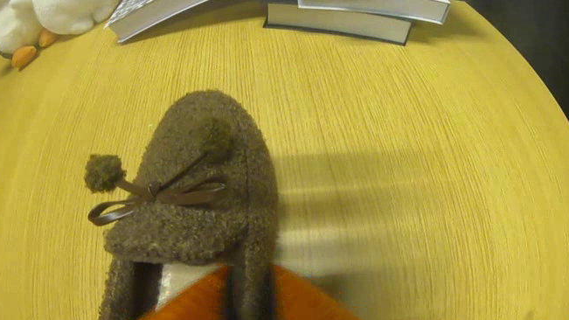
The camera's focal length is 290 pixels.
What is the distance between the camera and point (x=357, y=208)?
The depth is 0.196 m.
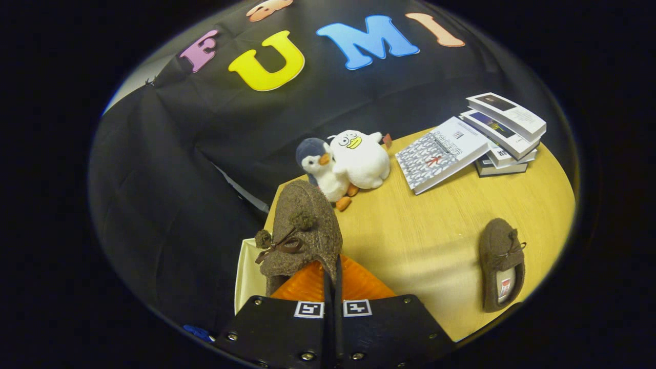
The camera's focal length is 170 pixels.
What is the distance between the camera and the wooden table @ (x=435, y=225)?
The depth is 0.318 m.
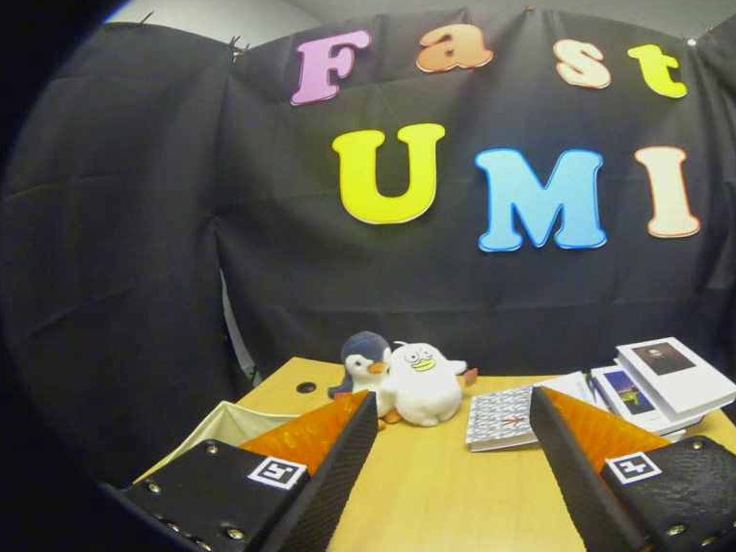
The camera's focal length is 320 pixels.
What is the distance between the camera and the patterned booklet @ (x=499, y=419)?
The depth is 0.491 m.
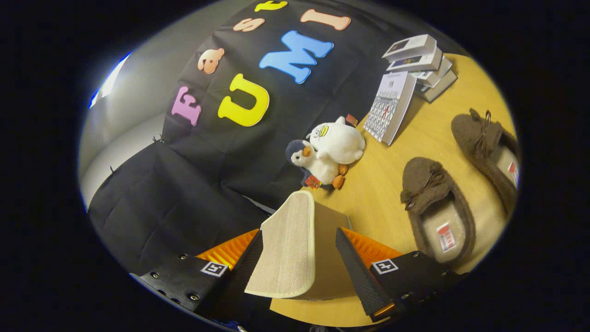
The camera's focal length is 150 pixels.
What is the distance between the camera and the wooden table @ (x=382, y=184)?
The depth is 0.329 m.
